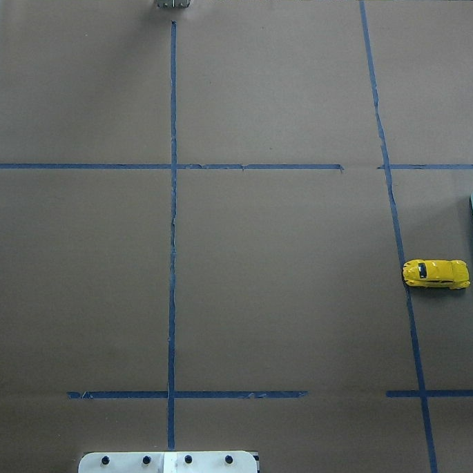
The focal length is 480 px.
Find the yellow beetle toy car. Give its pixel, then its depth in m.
(428, 273), 0.791 m
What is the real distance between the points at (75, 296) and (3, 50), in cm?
53.7
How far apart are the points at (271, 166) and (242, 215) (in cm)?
11.6
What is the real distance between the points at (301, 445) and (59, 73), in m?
0.81
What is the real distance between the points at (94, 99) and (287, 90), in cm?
38.5
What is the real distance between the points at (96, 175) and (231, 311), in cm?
34.9
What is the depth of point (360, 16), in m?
1.03
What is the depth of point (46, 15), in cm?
102.4
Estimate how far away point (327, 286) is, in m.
0.82
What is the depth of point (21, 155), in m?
0.90
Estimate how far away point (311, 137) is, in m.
0.93
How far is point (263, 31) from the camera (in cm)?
101.9
